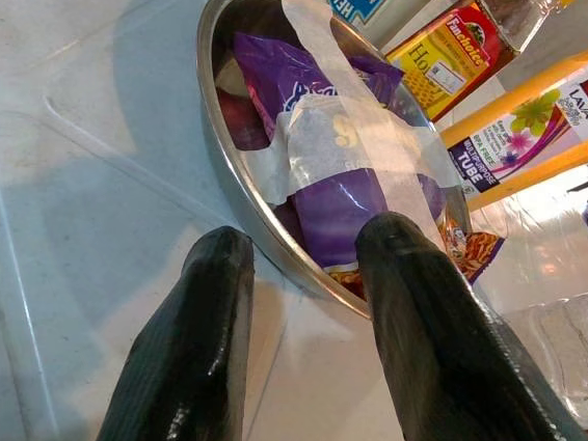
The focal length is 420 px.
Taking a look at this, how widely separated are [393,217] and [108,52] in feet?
0.36

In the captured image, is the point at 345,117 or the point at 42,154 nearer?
the point at 42,154

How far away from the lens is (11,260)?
0.314ft

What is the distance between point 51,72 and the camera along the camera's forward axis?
122 mm

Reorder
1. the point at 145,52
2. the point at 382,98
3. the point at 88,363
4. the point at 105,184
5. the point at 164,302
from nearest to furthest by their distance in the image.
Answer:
the point at 164,302 < the point at 88,363 < the point at 105,184 < the point at 145,52 < the point at 382,98

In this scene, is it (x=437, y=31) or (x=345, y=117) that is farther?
(x=437, y=31)

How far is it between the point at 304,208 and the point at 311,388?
63 mm

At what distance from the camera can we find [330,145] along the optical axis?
15.2 cm

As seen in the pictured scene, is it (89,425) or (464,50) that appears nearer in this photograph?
(89,425)

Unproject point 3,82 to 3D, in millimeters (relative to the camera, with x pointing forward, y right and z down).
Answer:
(111, -81, -39)

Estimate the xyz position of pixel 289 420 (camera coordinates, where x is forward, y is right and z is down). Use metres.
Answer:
(0.134, -0.002, 0.065)

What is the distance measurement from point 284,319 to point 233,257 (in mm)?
67

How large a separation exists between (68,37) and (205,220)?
0.244 feet

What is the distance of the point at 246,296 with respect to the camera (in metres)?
0.09

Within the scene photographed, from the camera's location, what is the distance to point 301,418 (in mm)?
137

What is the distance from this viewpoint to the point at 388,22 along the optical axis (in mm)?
257

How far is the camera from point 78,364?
0.317ft

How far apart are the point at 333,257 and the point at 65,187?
0.295 ft

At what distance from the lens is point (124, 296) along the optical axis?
111mm

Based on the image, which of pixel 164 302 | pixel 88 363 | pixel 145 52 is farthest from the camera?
pixel 145 52

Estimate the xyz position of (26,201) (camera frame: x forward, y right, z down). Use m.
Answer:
(0.103, -0.069, -0.005)

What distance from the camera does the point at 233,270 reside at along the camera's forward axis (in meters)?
0.08

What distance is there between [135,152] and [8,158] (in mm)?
36
